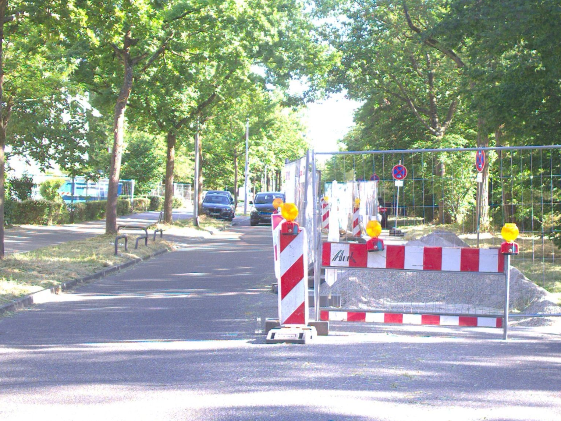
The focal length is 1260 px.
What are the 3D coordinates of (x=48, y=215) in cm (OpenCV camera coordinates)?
(-908, 21, 4950)

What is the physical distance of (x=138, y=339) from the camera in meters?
13.8

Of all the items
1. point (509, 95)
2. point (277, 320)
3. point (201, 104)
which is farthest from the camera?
point (201, 104)

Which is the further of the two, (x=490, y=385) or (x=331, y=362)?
(x=331, y=362)

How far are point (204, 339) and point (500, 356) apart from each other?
3.24m

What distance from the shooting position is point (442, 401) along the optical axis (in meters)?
9.43

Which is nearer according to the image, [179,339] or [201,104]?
[179,339]

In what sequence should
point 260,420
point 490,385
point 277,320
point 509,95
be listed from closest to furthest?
point 260,420, point 490,385, point 277,320, point 509,95

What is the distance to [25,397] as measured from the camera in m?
9.77

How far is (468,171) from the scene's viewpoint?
52.0 m

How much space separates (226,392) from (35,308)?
8.58 metres

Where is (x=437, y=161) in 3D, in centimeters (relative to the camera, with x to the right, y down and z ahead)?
(720, -225, 5761)

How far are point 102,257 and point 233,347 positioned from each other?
14386 millimetres

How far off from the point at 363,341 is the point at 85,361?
119 inches

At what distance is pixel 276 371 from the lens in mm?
10908

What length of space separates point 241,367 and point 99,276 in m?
12.2

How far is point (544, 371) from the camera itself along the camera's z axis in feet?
36.9

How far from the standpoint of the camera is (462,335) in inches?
550

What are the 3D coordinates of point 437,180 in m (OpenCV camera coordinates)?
(7.57, -1.44, 60.62)

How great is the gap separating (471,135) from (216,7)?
18.4 meters

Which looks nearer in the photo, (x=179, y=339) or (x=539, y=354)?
(x=539, y=354)

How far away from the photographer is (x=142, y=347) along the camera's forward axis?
1298 cm

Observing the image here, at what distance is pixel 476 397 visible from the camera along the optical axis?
961 cm
